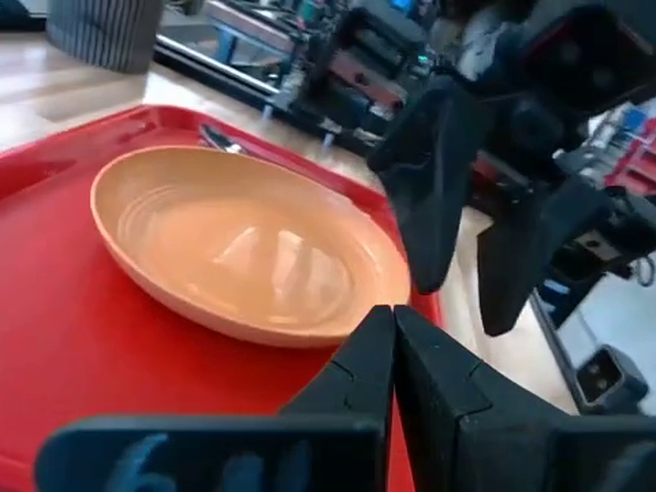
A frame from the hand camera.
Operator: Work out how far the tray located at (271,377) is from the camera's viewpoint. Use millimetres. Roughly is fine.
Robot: Roughly 265 mm.
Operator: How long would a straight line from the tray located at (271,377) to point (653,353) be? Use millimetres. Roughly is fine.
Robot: Roughly 3349 mm.
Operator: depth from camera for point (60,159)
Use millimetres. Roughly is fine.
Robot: Roughly 360 mm.
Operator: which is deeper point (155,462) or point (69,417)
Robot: Point (69,417).
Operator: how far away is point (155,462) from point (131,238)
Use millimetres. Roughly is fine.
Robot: Roughly 301 mm.
